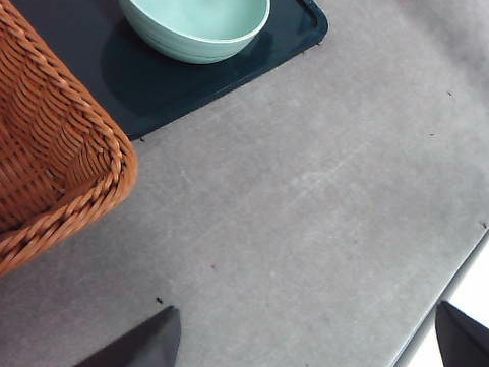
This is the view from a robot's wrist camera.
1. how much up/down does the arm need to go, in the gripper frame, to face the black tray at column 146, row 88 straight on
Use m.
0.030 up
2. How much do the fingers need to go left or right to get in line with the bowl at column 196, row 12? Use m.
0.102 left
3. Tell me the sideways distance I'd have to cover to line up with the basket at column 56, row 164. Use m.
0.164 left
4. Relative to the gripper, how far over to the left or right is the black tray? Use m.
0.129 left
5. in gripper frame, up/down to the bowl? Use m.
0.088 up
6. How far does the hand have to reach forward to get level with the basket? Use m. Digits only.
0.184
